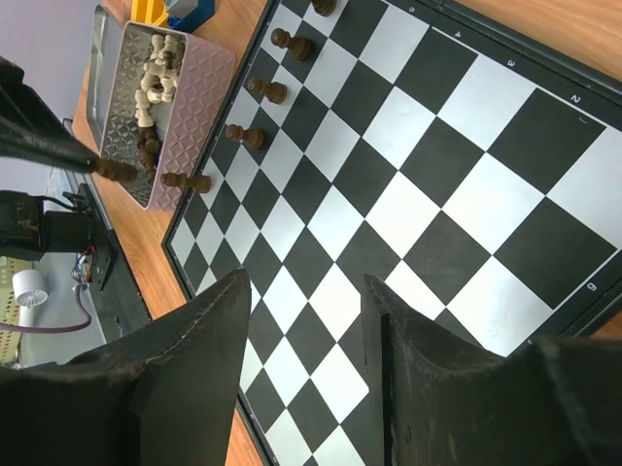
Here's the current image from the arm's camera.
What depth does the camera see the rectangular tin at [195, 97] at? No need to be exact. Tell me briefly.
About 39 centimetres from the camera.
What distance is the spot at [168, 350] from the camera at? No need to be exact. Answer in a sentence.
That's 8 centimetres.
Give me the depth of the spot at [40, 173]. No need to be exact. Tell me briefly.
Looks like 86 centimetres.
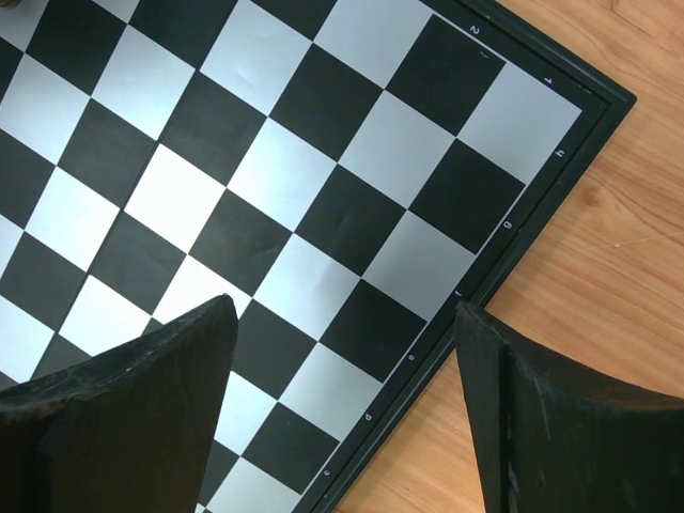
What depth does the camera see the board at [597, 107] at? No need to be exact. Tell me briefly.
About 18 centimetres from the camera.
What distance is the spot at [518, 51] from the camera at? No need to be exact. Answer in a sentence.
That's 18 centimetres.
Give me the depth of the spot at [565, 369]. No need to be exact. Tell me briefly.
Looks like 9 centimetres.
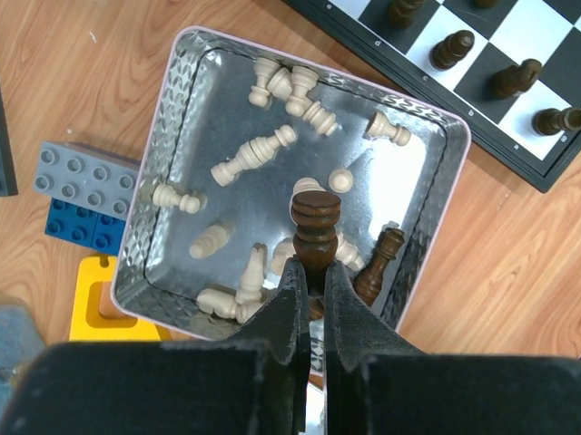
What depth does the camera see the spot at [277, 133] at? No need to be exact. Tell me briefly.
About 25 centimetres from the camera.
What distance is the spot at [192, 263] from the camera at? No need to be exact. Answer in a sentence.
That's 28 centimetres.
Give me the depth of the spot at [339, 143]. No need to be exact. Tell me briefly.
Looks like 26 centimetres.
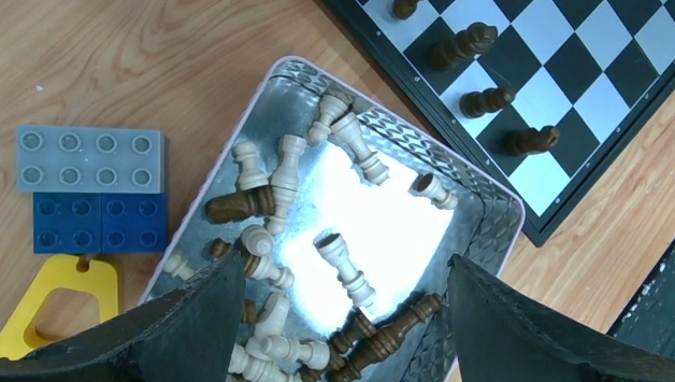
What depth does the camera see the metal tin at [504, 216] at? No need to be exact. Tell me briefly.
About 29 centimetres from the camera.
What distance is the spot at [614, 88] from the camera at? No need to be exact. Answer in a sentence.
That's 32 centimetres.
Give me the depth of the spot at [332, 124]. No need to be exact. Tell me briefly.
Looks like 28 centimetres.
